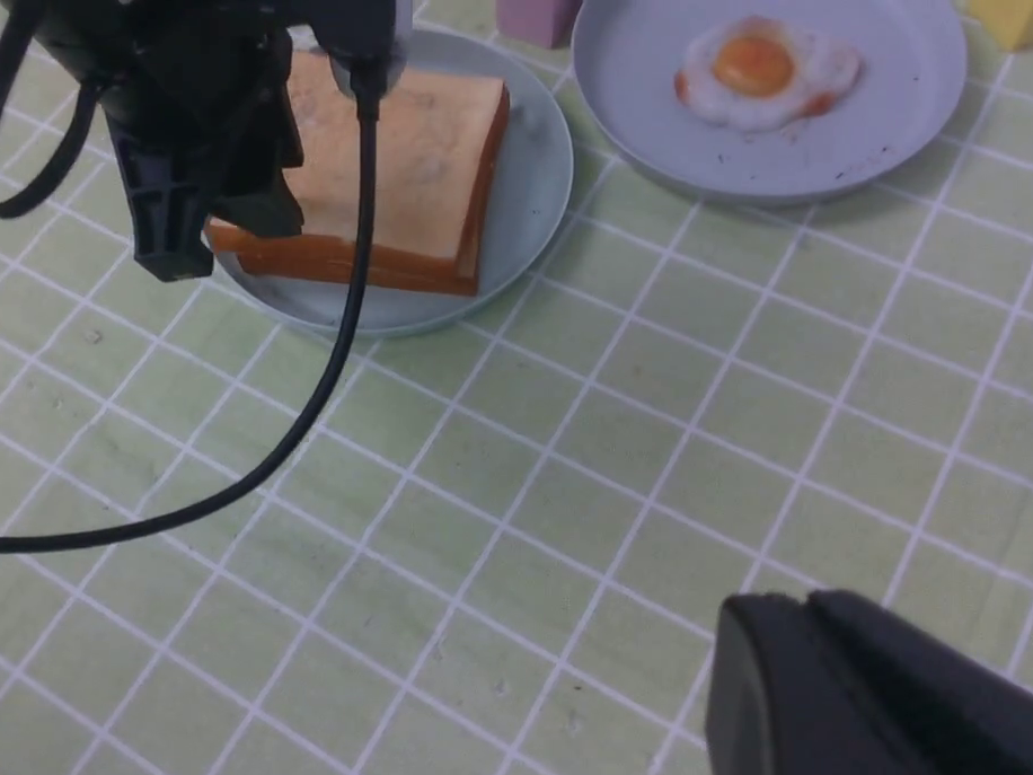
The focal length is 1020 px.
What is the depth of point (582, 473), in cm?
44.1
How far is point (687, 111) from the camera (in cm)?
51.8
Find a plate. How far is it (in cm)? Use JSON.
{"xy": [811, 161], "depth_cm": 49.5}
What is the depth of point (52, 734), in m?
0.420
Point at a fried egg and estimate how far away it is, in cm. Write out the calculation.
Position in the image: (766, 75)
Opposite edges: (685, 54), (839, 100)
Size in the image = √((839 - 685)² + (100 - 54)²) = 161 px
True size ≈ 7.9 cm
Depth = focal length × true size / size in the image = 1020 × 7.9 / 161 = 50.0 cm
